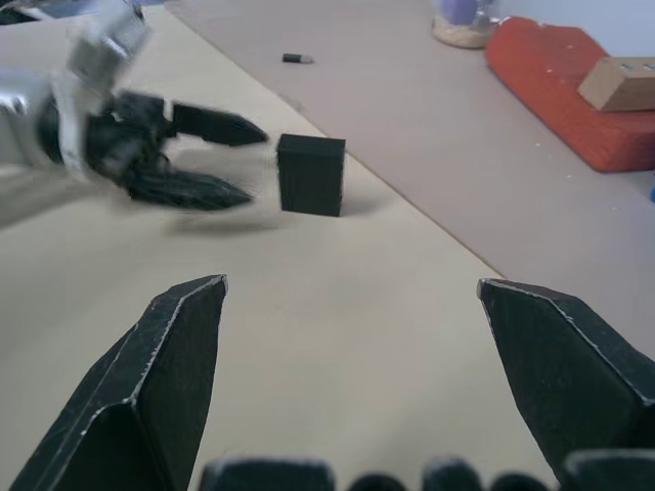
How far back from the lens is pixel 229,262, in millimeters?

Estimated at 255 millimeters.

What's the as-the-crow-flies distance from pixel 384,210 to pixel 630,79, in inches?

The distance is about 9.5 inches.

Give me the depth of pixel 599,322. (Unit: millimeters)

69 millimeters.

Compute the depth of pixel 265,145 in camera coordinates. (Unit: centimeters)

Maybe 34.2 centimeters.

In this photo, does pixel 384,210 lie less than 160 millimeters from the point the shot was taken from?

No.

